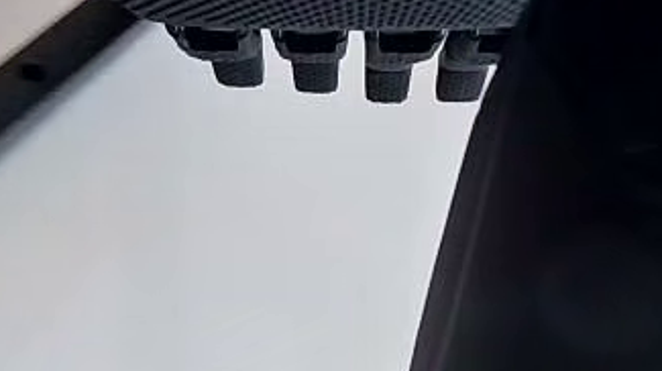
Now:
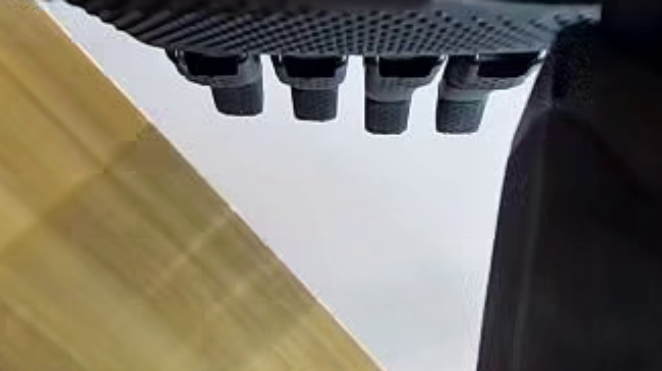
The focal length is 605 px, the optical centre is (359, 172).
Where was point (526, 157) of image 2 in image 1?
on the gripper
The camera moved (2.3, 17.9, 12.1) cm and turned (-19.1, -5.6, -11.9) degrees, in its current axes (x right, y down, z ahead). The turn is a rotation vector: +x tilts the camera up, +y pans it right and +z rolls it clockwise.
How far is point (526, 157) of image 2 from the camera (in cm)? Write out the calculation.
Match in image 1: it moves with the camera, so can't triangulate
Depth by eye: about 6.6 cm
